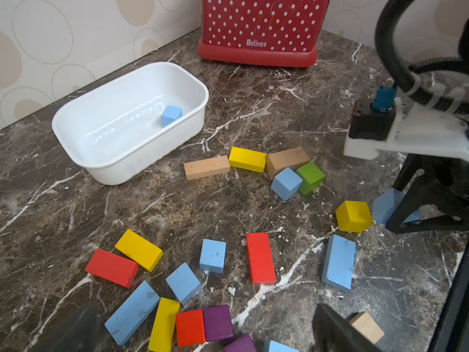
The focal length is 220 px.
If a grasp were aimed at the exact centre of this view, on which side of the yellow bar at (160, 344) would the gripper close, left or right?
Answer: right
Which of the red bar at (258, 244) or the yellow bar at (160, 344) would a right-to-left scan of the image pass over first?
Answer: the red bar
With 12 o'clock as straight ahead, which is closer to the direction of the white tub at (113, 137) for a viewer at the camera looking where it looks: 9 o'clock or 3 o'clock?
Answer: 9 o'clock
